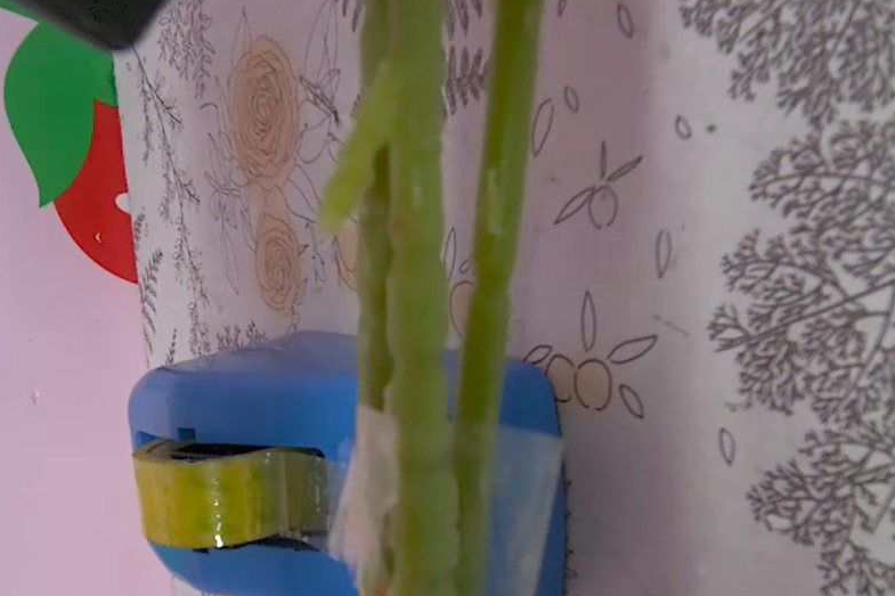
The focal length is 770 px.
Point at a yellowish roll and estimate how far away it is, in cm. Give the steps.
Pixel: (232, 481)
Edge pixels: (232, 448), (232, 546)
Apparent span = 546 - 448 = 98 px
Real span ~ 2.0 cm
Depth = focal length * real span / apparent span = 770 * 2.0 / 98 = 15.7 cm
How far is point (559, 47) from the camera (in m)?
0.138
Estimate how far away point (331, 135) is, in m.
0.194
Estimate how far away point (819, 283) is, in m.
0.111
